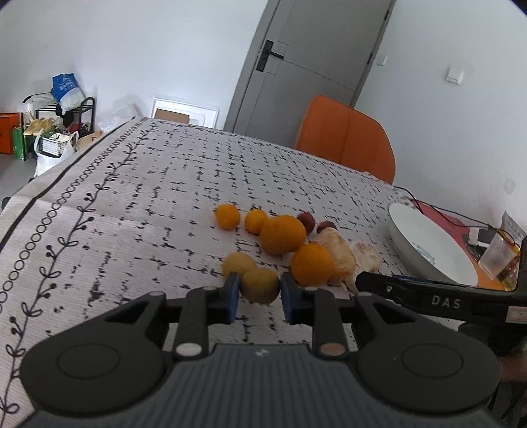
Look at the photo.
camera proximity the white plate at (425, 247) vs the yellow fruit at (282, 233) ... yellow fruit
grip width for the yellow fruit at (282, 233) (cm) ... 4
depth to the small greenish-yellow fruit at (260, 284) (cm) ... 13
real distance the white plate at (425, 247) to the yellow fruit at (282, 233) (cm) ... 32
